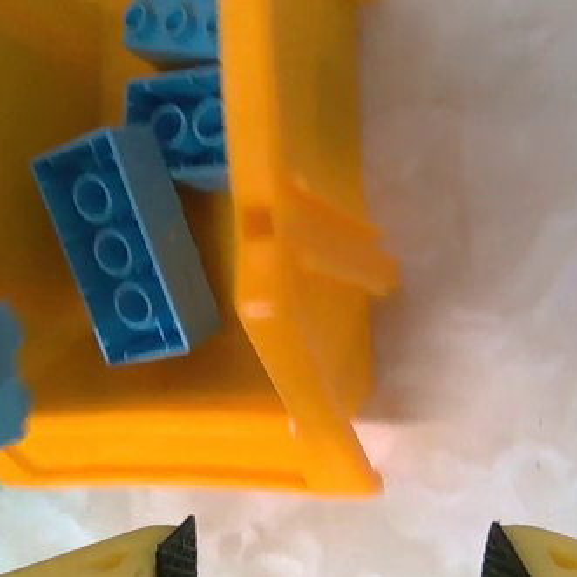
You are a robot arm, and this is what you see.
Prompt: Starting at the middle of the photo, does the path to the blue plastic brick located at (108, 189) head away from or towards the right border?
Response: away from

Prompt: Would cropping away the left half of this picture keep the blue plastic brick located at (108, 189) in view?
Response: no

